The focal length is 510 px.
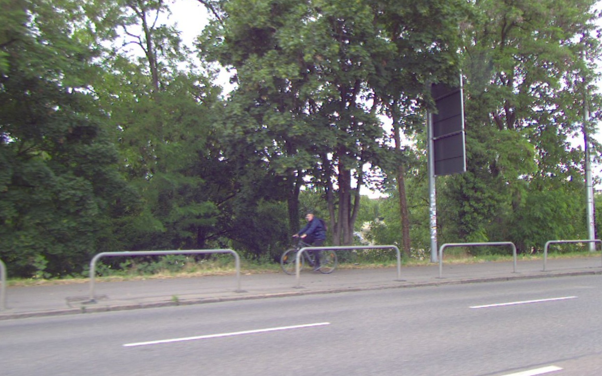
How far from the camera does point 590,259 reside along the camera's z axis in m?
18.0

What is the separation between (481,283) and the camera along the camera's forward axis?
12.1m

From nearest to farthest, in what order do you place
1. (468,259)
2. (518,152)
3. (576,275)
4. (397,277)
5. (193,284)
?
(193,284) → (397,277) → (576,275) → (468,259) → (518,152)

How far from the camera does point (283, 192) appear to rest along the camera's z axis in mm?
19952

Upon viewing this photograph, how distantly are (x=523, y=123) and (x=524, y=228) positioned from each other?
4.58m

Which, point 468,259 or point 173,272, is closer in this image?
point 173,272

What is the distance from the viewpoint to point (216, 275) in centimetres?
1247

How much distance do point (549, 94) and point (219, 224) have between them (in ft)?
69.6

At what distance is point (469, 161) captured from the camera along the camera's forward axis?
2147 centimetres

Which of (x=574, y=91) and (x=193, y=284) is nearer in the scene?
(x=193, y=284)

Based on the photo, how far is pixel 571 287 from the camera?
37.0 feet

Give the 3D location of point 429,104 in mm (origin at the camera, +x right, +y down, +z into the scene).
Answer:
(4024, -2507, 16521)

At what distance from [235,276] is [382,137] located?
655 cm

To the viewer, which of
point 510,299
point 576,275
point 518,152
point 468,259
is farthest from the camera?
point 518,152

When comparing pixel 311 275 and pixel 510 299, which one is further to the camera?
pixel 311 275

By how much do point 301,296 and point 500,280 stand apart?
5721 millimetres

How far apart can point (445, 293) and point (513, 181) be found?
12.1m

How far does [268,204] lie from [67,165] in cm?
2249

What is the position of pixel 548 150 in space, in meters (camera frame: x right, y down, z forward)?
(11.39, -1.63, 24.42)

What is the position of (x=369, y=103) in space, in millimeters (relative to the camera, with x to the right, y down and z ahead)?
(2038, -2434, 15608)

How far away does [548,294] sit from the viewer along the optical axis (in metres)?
10.0

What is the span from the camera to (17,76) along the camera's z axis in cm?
1399

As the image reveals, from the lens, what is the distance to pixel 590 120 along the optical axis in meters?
24.4
